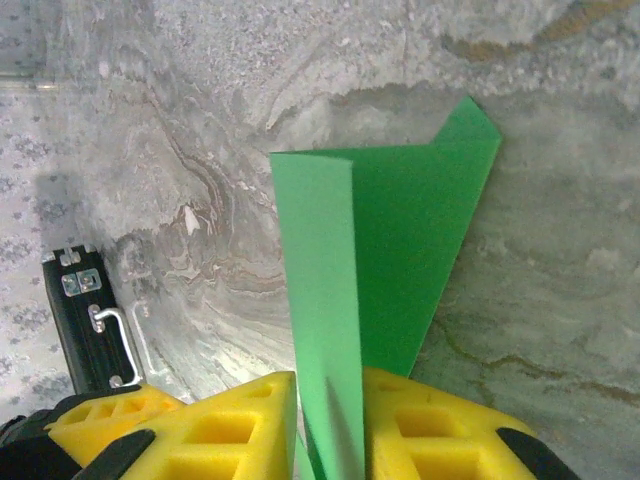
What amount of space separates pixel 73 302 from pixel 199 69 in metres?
0.43

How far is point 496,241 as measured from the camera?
0.09m

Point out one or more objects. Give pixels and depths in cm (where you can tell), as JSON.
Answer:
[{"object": "black case", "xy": [95, 319], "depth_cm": 49.0}, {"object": "paper", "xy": [320, 279]}]

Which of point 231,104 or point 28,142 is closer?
point 231,104

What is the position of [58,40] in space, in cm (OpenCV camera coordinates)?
(-29.8, -22.7, 43.9)

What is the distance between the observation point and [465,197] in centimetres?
8.7

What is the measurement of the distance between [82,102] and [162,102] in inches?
9.74

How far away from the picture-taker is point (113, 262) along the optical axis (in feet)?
1.56

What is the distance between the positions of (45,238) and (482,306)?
77.2 centimetres

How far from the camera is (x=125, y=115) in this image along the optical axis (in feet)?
0.98

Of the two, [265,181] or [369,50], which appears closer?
[369,50]

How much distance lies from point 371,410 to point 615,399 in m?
0.05

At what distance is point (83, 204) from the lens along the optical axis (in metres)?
0.56

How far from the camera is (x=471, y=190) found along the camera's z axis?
8.7cm

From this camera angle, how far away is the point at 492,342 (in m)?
0.10

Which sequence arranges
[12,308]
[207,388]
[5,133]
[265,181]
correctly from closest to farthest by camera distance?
1. [265,181]
2. [207,388]
3. [12,308]
4. [5,133]

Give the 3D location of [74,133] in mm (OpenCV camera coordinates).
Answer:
(-315, -136, 493)

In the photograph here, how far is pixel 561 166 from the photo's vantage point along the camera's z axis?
0.08 m
